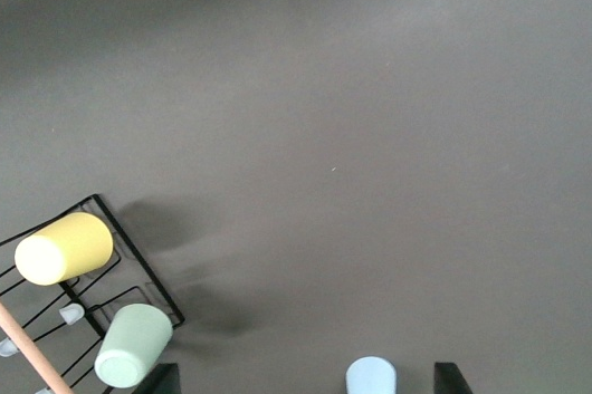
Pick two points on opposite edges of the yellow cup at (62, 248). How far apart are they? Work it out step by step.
True size: about 6.2 cm
Edges: (51, 225), (76, 275)
Size in pixels = sqrt((76 - 51)^2 + (275 - 225)^2) = 56 px
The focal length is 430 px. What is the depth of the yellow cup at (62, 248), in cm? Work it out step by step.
Distance = focal length * true size / size in pixels = 430 * 6.2 / 56 = 47.6 cm
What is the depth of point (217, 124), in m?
0.566
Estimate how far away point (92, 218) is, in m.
0.543
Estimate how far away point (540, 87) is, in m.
0.533
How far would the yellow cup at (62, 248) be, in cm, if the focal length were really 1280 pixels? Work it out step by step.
Distance = focal length * true size / size in pixels = 1280 * 6.2 / 56 = 141.7 cm
